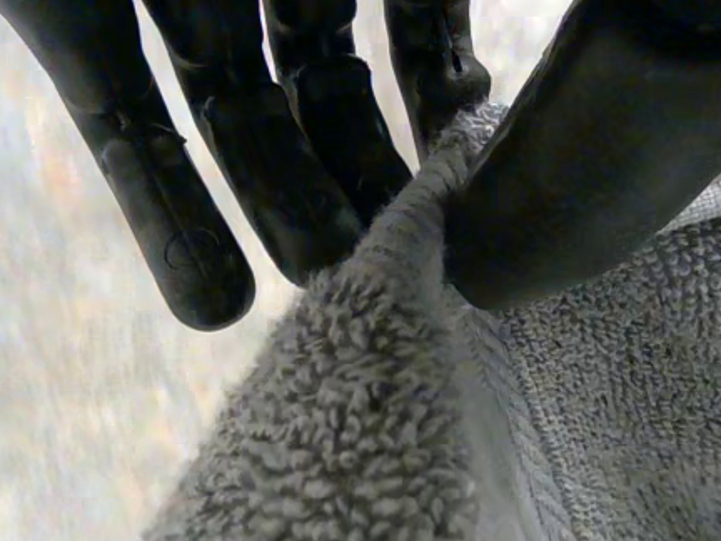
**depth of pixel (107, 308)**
Around 60.2cm.

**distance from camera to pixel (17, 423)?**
It's about 57.8cm away.

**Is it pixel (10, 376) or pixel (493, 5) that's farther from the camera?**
It's pixel (493, 5).

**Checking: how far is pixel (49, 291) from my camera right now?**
It's about 58.9cm away.

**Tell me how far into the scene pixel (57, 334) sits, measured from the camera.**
That's 59.0cm.

